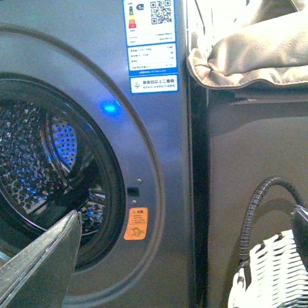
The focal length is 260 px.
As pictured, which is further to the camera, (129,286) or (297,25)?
(129,286)

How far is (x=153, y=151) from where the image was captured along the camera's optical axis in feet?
1.17

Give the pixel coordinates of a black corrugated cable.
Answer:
(256, 204)

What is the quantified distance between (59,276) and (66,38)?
327 millimetres

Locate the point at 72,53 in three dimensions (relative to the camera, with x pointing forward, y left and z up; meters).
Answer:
(0.340, 0.108, 0.133)

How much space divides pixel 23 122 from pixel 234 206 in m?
0.63

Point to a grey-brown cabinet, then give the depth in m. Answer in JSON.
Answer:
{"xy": [261, 147], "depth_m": 0.335}

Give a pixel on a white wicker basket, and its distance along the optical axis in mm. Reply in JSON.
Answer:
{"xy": [275, 269], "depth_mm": 321}

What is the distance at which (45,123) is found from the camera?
2.693ft

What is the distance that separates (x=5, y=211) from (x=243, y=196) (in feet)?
1.74

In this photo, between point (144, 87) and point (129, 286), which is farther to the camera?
point (129, 286)

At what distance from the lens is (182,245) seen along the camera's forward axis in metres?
0.39

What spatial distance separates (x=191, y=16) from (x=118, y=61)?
107 millimetres

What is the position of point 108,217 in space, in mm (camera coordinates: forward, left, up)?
(416, 73, -103)

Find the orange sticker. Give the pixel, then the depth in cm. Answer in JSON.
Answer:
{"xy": [136, 223], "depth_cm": 40.4}

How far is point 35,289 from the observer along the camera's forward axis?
6.9 cm

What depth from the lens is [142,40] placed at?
0.31 meters

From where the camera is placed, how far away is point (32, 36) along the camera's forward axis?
13.63 inches

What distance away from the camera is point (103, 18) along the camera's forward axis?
31.4 cm

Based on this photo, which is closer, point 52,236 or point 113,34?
point 52,236

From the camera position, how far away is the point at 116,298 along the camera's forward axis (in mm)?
464
